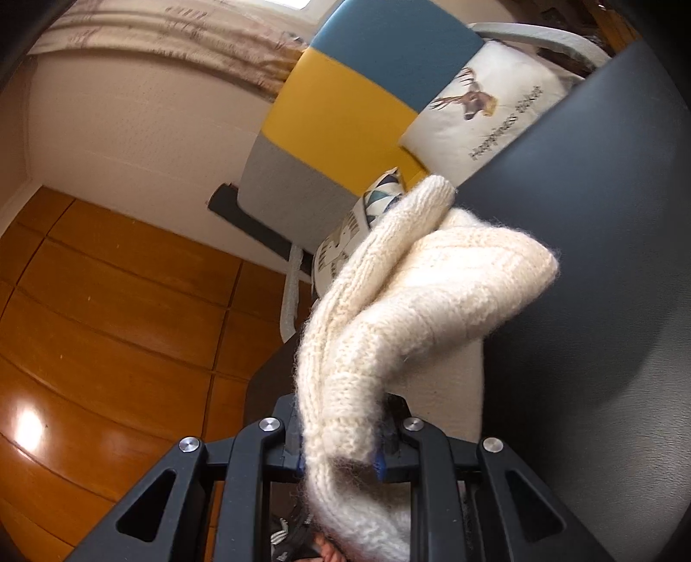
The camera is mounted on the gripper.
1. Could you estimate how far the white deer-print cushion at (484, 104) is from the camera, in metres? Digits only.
0.420
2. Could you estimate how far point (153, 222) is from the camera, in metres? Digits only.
1.347
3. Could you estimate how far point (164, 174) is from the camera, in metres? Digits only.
1.092
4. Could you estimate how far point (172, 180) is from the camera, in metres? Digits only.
1.131
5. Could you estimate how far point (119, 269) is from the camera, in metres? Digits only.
1.123
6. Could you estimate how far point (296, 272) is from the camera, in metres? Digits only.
1.104
